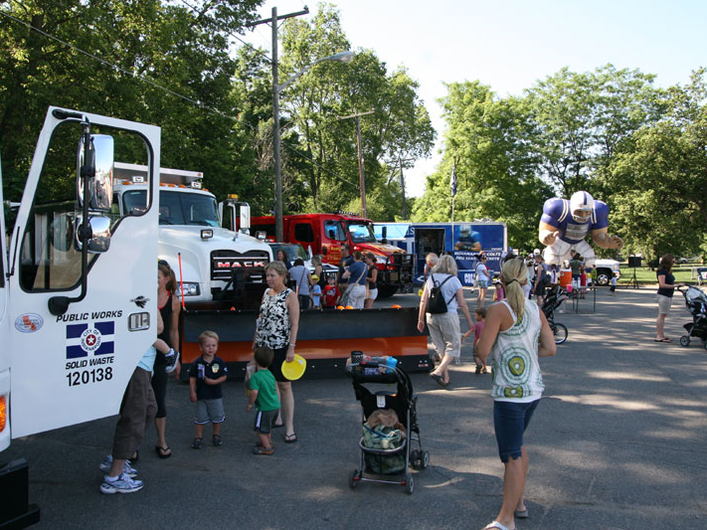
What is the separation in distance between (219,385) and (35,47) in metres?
14.6

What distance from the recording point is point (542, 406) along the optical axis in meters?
7.49

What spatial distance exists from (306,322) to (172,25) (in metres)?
16.0

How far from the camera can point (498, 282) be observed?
1148 centimetres

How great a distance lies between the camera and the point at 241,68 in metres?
41.3

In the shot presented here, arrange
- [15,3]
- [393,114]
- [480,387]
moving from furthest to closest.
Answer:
[393,114], [15,3], [480,387]

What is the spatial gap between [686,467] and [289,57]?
46039 mm

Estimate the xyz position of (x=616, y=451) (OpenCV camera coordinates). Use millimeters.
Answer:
(2532, 1803, 5882)

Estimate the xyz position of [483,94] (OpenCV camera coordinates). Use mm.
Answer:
(9166, -11966, 42835)

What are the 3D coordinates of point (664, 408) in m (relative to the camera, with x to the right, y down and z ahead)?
(3.81, 1.76, 7.48)

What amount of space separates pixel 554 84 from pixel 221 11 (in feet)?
91.2

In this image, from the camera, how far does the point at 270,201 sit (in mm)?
30058

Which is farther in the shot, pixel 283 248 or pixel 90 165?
pixel 283 248

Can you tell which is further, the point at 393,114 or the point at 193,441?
the point at 393,114

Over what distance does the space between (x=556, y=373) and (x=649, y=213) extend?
32.3 meters

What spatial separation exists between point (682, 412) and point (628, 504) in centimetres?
320

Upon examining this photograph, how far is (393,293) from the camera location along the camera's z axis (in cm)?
2228

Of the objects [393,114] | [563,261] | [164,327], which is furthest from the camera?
[393,114]

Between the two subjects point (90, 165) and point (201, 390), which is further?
point (201, 390)

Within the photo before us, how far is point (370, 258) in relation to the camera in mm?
14106

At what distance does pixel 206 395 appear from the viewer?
5894 millimetres

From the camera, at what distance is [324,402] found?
300 inches

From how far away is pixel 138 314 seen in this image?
14.7ft
